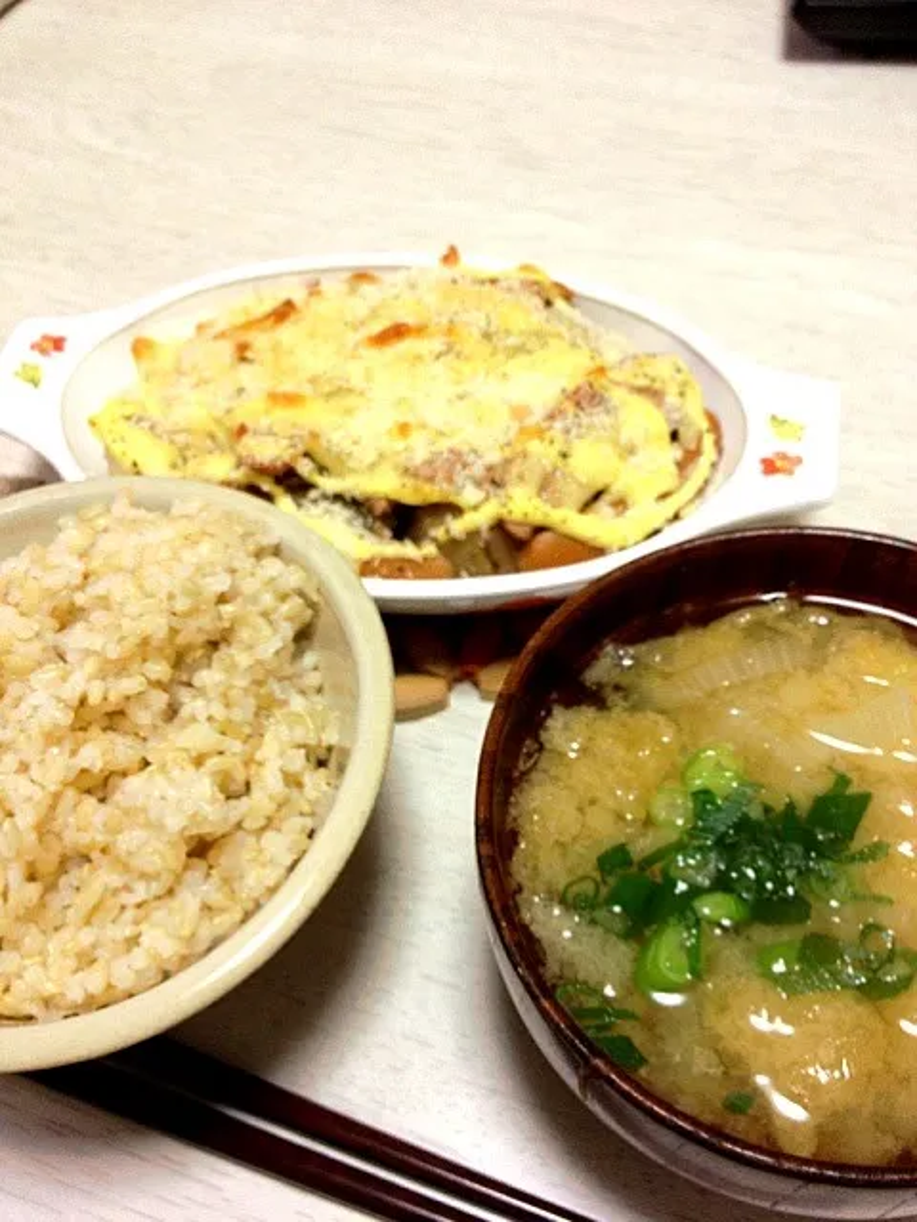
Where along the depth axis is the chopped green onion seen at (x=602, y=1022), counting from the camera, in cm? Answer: It's about 34.3 centimeters away.
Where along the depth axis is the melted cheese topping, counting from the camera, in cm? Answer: It's about 45.7 centimeters away.
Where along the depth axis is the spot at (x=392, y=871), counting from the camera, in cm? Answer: It's about 41.3 centimeters away.
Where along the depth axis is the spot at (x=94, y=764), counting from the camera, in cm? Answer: It's about 36.4 centimeters away.
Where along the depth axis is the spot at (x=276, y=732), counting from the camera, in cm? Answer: It's about 38.4 centimeters away.
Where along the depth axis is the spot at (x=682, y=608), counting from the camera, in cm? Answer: It's about 39.6 centimeters away.
